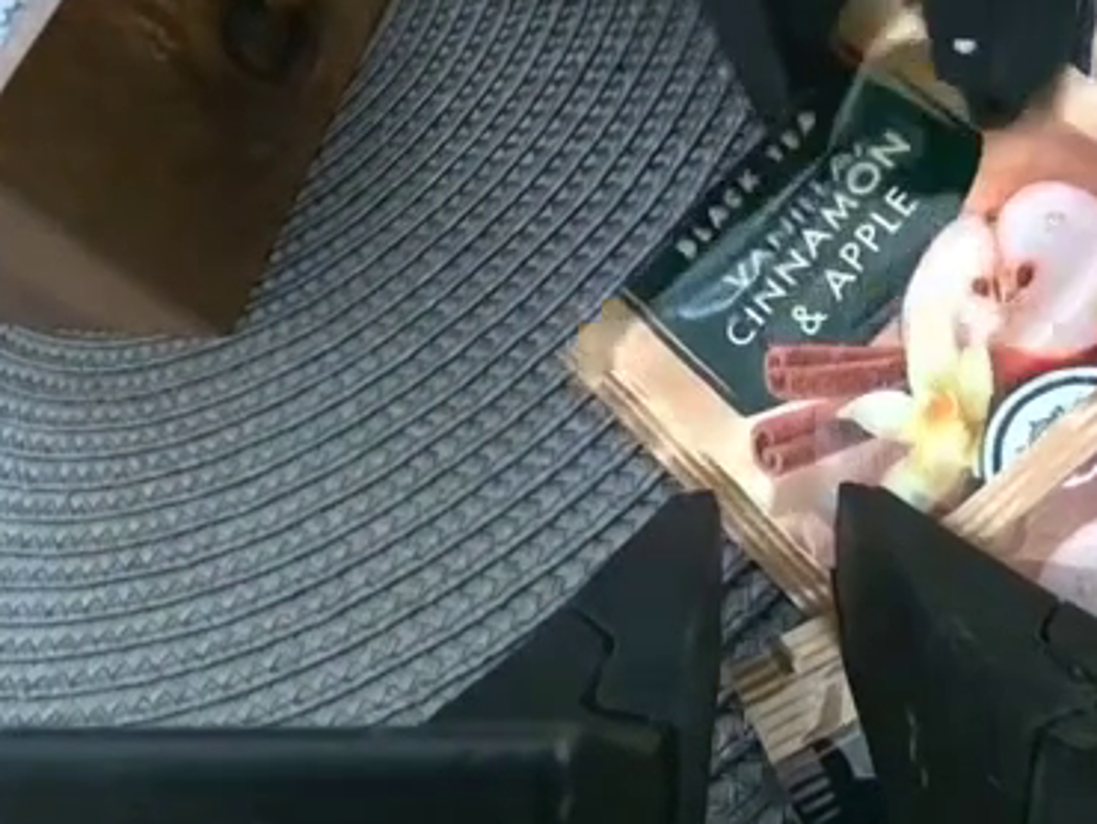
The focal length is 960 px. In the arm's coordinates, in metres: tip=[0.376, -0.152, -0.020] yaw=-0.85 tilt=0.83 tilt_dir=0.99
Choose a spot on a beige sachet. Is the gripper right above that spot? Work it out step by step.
Beige sachet: at (970, 309)
Where the gripper would land: (770, 512)
Error right in the image ≈ 0.024 m
Error up in the image ≈ 0.014 m
Image right, in the arm's axes = (cos(yaw), sin(yaw)) = (cos(-0.85), sin(-0.85)) = (0.660, -0.751)
Image up, in the arm's axes = (-sin(yaw), cos(yaw)) = (0.751, 0.660)
Move = error right × image right + error up × image up = 0.024 × (0.660, -0.751) + 0.014 × (0.751, 0.660) = (0.026, -0.009) m
Target = tip + move = (0.376, -0.152) + (0.026, -0.009) = (0.402, -0.161) m
Distance to move = √(0.026² + (-0.009)²) = 0.028 m
Lined up (within 0.02 m)? 0.028 ≥ 0.02, so no
